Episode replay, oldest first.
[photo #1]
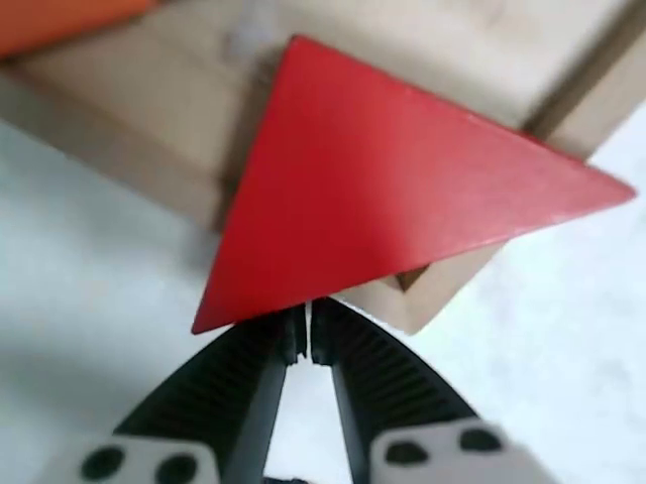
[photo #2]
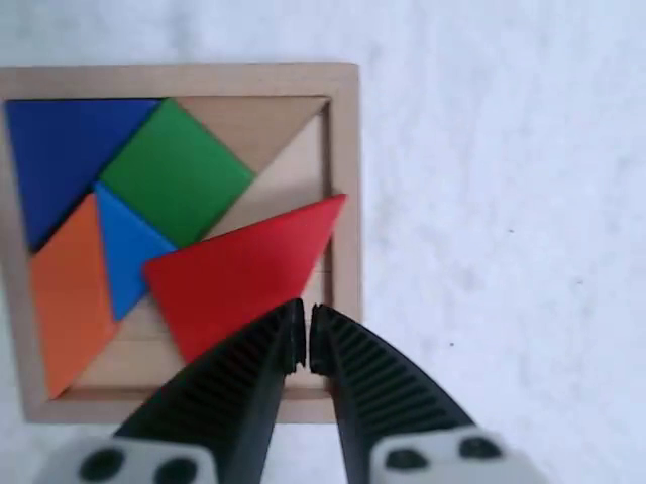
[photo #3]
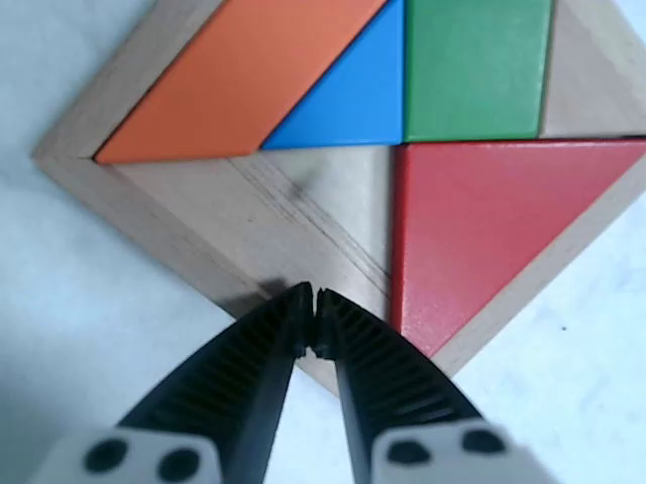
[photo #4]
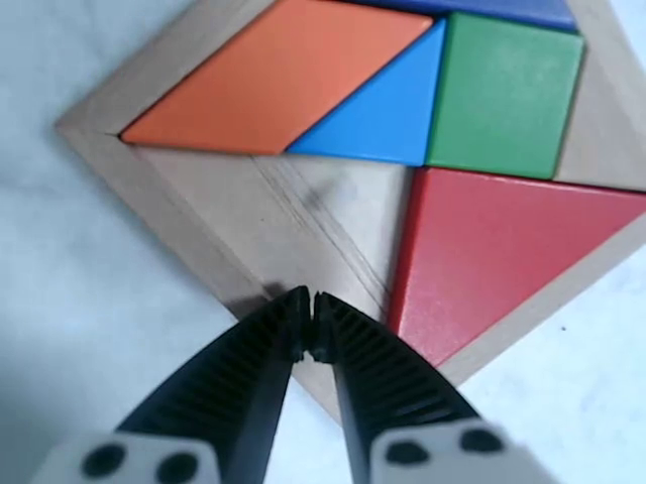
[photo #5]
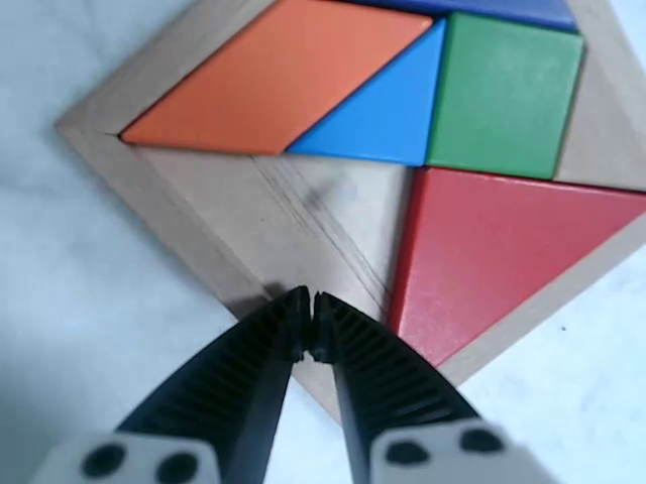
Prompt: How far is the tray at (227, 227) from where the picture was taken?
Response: Close to 120 mm.

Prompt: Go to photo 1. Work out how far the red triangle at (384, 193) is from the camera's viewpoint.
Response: 92 mm, roughly.

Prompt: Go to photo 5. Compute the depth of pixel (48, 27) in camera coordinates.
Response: That's 102 mm.

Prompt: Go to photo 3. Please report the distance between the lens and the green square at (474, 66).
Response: Maybe 127 mm.

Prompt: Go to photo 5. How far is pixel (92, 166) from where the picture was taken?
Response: That's 111 mm.

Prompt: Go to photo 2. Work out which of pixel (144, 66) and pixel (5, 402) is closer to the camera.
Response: Pixel (144, 66), by the look of it.

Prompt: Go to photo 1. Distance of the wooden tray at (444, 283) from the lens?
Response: I'd estimate 110 mm.

